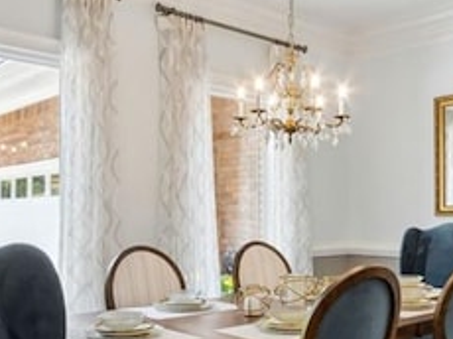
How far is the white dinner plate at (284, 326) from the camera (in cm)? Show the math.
Edge pixels: (258, 324), (304, 326)
Actual size ~ 16.4 cm
Size in the image = sqrt((304 - 258)**2 + (326 - 324)**2) = 46 px
Focal length ~ 610 px
Depth = focal length * actual size / size in the image = 610 * 16.4 / 46 = 217.5 cm
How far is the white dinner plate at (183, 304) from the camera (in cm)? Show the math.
Edge pixels: (155, 304), (211, 304)
Actual size ~ 24.6 cm
Size in the image = 211 - 155 = 56 px
Depth = focal length * actual size / size in the image = 610 * 24.6 / 56 = 268.0 cm
